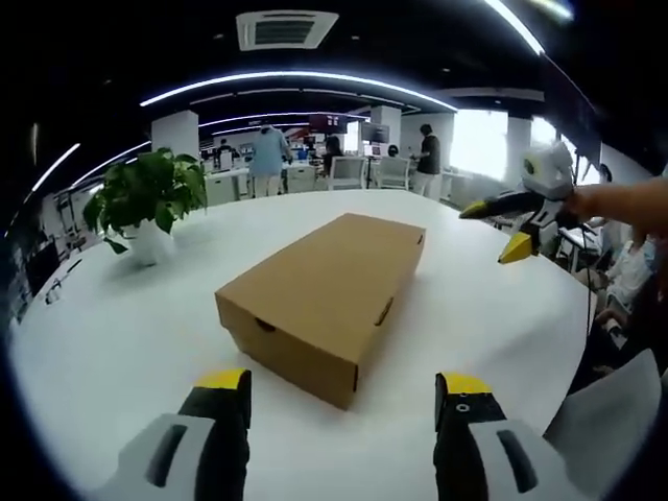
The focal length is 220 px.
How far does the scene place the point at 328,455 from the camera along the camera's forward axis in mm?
144

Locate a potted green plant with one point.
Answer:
(145, 205)

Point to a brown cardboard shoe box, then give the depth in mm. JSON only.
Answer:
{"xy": [324, 292], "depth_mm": 200}

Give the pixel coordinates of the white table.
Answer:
(114, 334)

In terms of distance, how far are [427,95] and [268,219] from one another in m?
5.01

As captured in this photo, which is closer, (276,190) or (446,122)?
(276,190)

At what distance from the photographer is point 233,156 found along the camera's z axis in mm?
4312

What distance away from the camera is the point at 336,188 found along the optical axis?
2545 mm

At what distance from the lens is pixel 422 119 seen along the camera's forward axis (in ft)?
14.98

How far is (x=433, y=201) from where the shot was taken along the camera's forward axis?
101.9 centimetres

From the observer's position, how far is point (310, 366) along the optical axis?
0.17m

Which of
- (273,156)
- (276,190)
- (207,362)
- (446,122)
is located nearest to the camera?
(207,362)

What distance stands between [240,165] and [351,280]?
547.5 cm

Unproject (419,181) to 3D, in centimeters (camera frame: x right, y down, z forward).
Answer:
(117.2, -143.8, 310.6)

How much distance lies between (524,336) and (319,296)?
32.7 centimetres

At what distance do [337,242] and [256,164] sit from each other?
263.1 cm

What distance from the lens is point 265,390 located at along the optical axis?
198mm

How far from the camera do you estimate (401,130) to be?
17.165 ft

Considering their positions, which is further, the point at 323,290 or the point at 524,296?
the point at 524,296

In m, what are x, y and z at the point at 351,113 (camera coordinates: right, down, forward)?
(0.197, -4.686, 5.228)
